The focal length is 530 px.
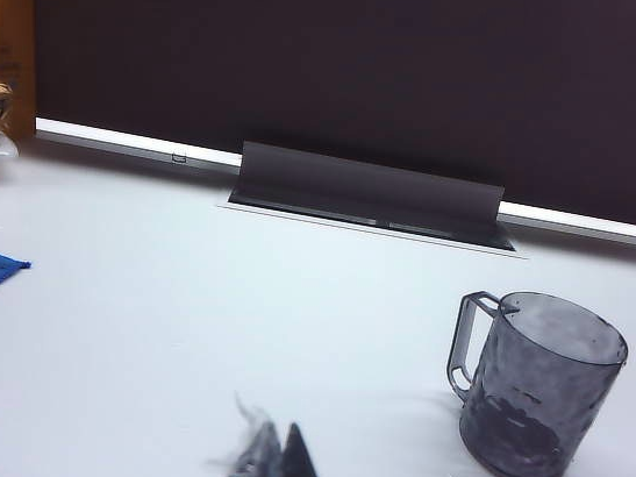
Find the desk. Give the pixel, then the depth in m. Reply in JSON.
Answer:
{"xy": [181, 337], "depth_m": 0.401}

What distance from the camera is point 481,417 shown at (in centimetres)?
33.5

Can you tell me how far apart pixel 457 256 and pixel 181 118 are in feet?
1.377

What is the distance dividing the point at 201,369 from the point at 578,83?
2.031 ft

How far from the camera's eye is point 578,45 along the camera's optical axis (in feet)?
2.240

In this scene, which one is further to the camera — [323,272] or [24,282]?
[323,272]

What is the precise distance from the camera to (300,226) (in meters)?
0.627

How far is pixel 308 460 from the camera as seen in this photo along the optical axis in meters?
0.318

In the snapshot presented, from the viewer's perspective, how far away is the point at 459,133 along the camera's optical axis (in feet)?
2.413

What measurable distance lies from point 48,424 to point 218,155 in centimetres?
50.4

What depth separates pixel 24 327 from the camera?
382mm

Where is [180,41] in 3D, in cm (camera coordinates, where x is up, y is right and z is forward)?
(26.0, -18.0, 69.9)

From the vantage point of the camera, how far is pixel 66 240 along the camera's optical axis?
50.3 cm

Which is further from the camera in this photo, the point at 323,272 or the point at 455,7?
the point at 455,7

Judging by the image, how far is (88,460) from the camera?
293 millimetres

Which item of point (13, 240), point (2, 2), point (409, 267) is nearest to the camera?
point (13, 240)

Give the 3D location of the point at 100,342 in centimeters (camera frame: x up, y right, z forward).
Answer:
(-7.4, -15.5, 38.2)

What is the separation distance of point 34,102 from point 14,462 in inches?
23.14
